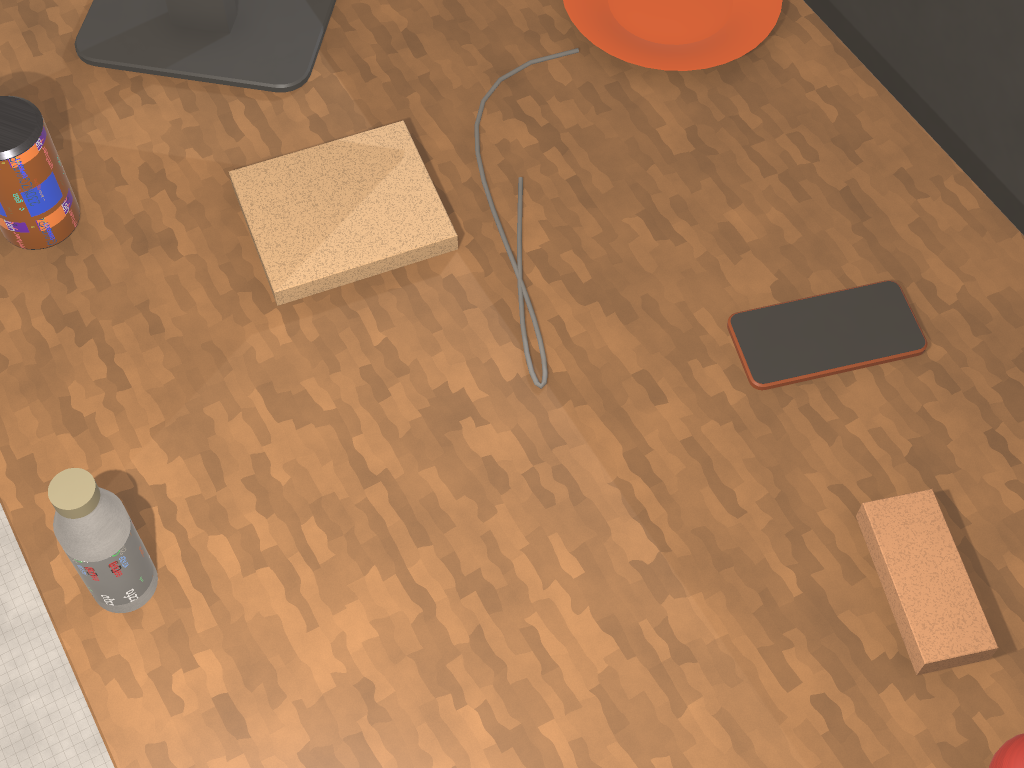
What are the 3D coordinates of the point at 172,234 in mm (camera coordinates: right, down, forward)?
(-285, -126, 1204)

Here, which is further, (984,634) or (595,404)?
(595,404)

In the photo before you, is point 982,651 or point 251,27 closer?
point 982,651

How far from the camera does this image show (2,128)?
110.4 cm

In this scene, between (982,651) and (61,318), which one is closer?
(982,651)

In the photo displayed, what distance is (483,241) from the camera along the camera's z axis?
1.202 metres

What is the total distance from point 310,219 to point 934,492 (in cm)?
54.4

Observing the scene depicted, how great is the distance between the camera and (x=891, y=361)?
3.744 feet

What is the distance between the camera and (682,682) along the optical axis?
3.298 feet

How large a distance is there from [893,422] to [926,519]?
0.323 ft

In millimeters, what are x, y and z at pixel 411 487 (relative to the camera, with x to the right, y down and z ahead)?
(-76, 78, 1083)

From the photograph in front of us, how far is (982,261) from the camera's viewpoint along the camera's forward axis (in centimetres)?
119.5

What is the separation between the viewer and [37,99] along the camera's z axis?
1.280 m

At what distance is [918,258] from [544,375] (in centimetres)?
33.6

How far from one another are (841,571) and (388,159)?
0.508 meters

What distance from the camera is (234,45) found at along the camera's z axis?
1302 mm

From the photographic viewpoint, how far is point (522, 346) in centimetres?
114.9
